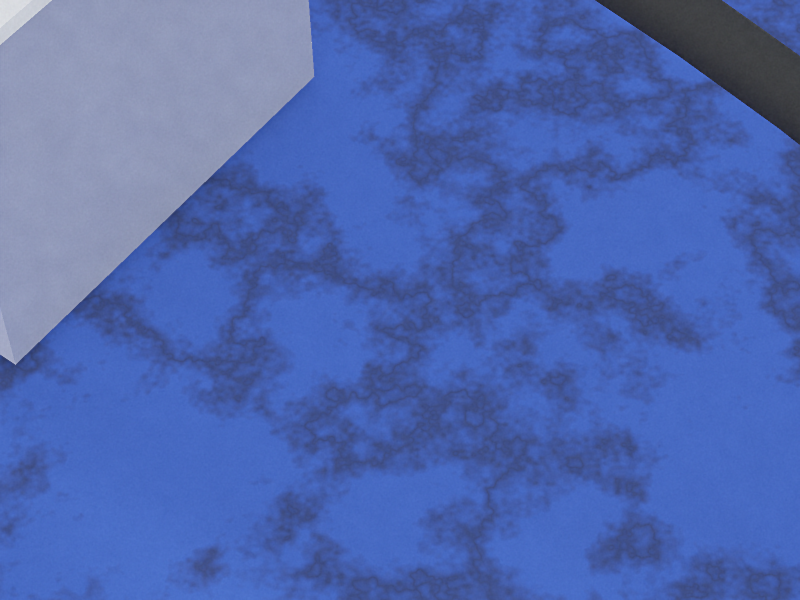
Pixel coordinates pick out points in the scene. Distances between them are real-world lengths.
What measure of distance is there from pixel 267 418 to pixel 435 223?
0.245ft

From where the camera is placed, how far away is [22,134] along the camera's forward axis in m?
0.525

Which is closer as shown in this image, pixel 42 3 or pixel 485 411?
pixel 42 3

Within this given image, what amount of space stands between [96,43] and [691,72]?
0.181 metres

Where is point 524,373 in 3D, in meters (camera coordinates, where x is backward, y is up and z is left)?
(-0.570, -0.018, -0.031)

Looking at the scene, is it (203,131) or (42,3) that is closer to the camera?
(42,3)

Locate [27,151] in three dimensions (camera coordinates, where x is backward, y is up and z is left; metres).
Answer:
(-0.530, 0.035, 0.087)

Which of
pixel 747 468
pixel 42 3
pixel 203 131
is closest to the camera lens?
pixel 42 3

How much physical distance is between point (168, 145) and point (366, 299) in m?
0.064

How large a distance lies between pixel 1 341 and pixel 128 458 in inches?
1.77

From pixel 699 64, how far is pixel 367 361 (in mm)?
184

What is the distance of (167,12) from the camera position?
551 millimetres

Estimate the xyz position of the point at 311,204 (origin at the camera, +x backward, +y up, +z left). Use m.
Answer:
(-0.605, 0.025, 0.024)

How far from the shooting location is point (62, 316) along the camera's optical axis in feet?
1.903

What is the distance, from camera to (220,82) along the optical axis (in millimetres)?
589

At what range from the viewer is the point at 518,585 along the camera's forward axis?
1.750ft

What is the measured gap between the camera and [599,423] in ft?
1.839

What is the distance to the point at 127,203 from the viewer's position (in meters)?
0.579

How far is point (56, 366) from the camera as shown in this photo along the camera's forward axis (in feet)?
1.885

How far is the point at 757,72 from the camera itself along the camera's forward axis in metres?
0.405

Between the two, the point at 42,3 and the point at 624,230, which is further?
the point at 624,230

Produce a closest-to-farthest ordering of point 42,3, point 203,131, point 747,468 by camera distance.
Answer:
point 42,3, point 747,468, point 203,131

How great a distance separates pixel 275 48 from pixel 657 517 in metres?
0.164
